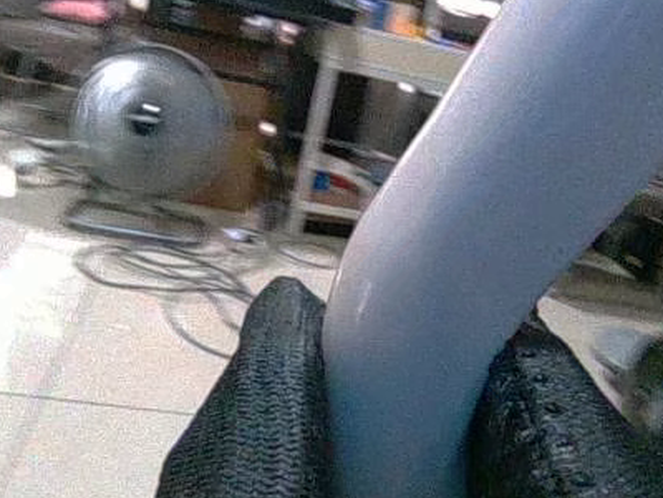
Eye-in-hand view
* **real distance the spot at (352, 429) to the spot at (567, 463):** 1.0 in
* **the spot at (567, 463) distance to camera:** 2.4 in
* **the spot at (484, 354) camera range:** 2.9 in
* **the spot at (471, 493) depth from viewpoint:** 3.0 in
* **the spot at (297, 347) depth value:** 3.1 in
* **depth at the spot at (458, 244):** 2.8 in
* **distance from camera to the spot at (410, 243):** 2.9 in
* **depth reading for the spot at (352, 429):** 3.0 in
